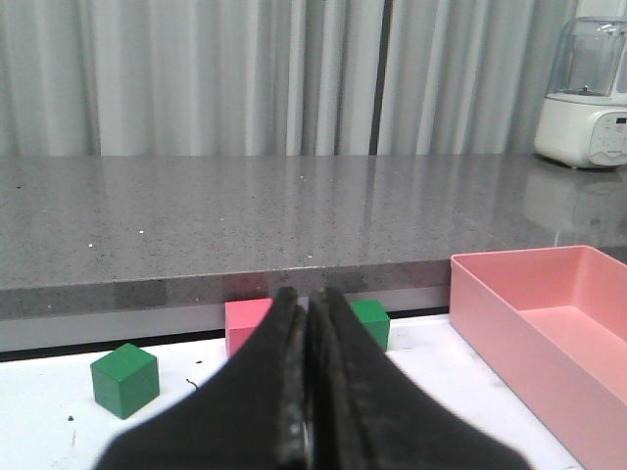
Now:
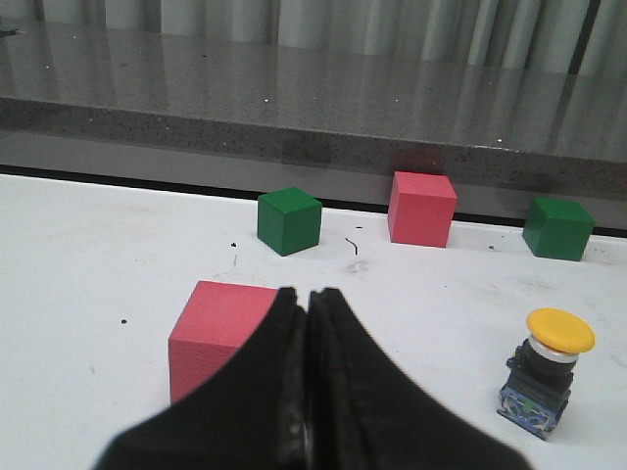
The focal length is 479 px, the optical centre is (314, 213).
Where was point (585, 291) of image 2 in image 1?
hidden
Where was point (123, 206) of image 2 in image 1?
out of view
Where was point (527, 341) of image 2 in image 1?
out of view
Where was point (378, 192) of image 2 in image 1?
[214, 317]
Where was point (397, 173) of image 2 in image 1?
[227, 305]
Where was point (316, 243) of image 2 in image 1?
[157, 394]
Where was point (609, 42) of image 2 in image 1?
[396, 126]
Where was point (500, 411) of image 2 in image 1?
out of view
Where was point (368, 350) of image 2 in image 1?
on the gripper
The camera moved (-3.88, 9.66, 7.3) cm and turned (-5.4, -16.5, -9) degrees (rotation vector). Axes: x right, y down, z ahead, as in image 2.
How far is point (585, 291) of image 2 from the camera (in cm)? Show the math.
Match in image 1: hidden, so can't triangulate
Depth ≈ 46.8 cm
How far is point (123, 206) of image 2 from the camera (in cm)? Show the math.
Match in image 1: out of view, so can't triangulate
Depth ≈ 54.5 cm
